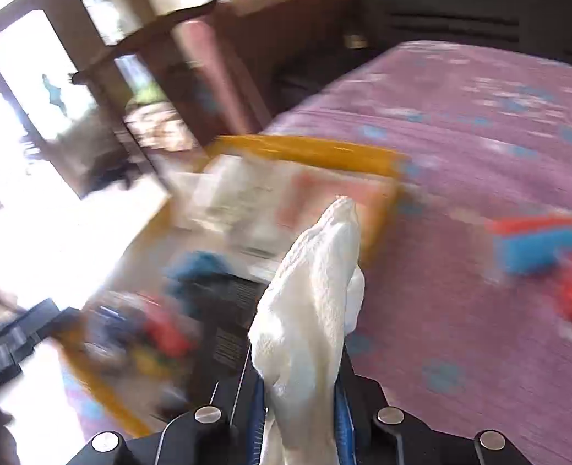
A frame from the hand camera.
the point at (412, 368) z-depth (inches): 7.9
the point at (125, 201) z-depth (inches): 89.9
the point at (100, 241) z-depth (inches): 80.4
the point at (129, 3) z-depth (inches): 93.4
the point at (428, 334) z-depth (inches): 8.4
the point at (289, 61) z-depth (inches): 54.8
